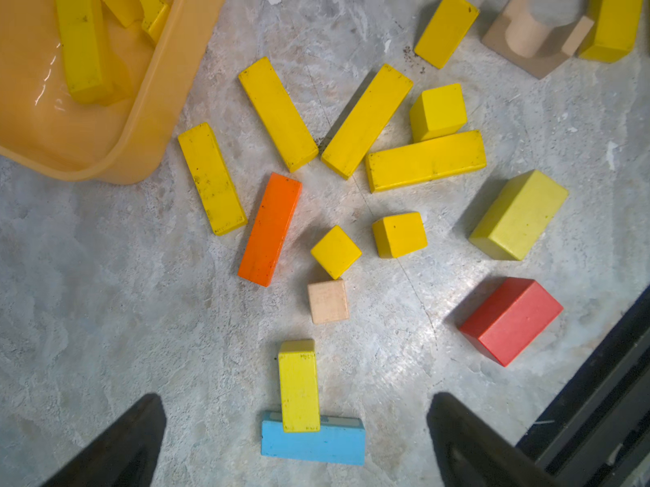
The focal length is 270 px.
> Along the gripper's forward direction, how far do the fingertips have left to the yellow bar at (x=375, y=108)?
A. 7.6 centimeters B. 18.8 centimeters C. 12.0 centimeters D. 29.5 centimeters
B
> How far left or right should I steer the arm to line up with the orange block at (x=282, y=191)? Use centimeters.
left by 1.1 centimeters
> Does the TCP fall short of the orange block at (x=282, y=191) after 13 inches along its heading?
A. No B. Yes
A
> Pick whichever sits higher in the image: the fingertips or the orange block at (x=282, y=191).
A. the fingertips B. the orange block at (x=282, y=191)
B
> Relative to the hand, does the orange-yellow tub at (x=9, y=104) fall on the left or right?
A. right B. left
B
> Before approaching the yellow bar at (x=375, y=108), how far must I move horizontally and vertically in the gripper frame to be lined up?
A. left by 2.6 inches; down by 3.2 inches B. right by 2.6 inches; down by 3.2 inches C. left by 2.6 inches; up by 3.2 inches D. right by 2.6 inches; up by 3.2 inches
D
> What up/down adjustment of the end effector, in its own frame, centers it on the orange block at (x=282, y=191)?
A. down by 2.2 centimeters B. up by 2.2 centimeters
B
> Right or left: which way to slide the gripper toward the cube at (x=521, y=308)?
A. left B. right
B
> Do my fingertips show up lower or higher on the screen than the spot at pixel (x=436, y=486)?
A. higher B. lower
A
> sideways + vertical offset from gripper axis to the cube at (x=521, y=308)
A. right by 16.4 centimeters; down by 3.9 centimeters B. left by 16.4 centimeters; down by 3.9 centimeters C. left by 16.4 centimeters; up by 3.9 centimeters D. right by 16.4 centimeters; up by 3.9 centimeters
A
